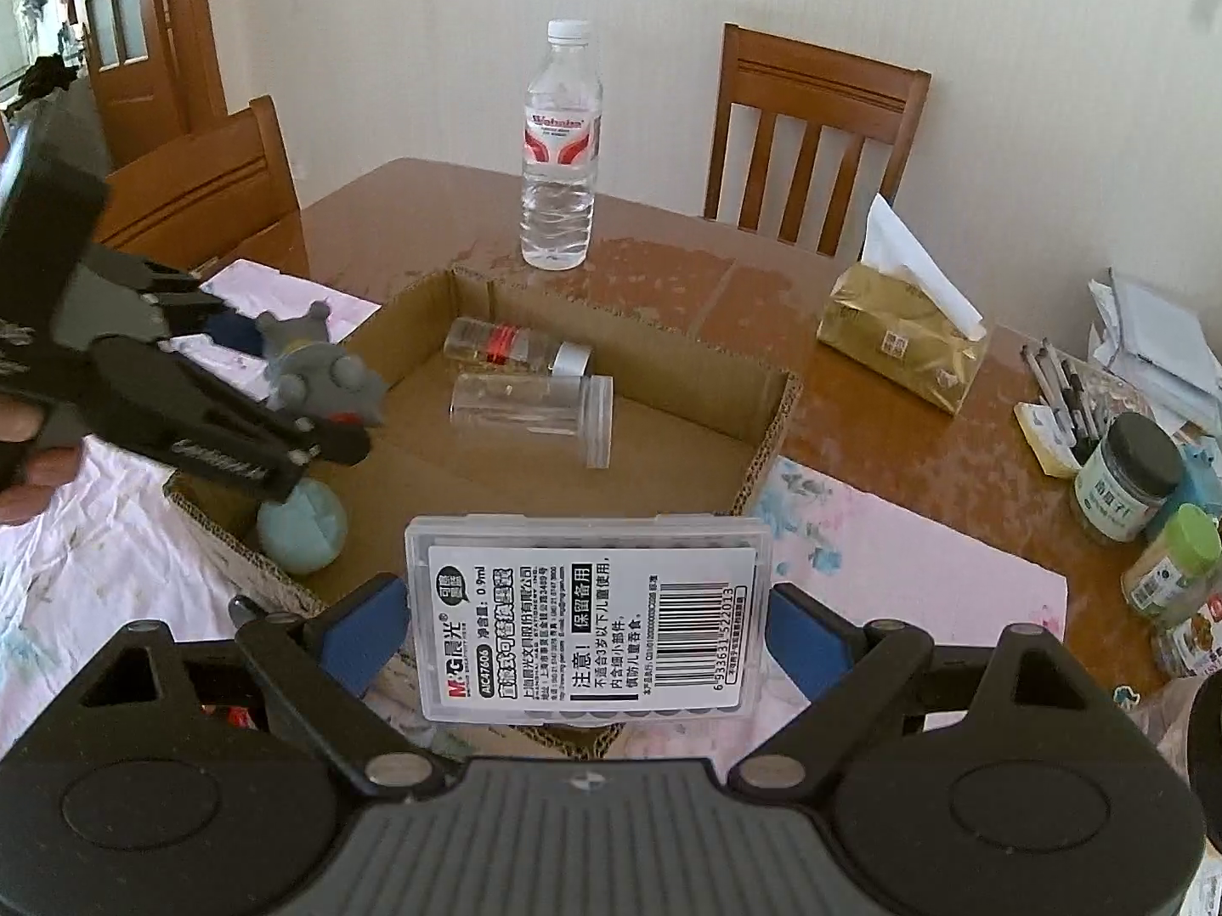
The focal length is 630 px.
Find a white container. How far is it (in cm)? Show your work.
Location: (540, 622)
Endpoints: (413, 621), (765, 621)
Size in pixels = 765 - 413 = 352 px
Real size ≈ 7.7 cm
Distance from the camera = focal length · real size / size in pixels = 630 · 7.7 / 352 = 13.8 cm
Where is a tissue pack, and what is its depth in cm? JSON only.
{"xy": [885, 323], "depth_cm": 43.8}
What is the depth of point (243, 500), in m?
0.322
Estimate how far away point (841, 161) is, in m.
1.025
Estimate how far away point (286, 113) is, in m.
1.591
